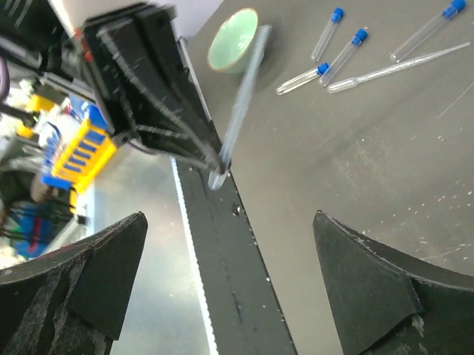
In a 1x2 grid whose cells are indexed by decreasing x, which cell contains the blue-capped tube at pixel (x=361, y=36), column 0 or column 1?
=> column 0
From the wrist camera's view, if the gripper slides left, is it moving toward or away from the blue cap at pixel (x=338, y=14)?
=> away from
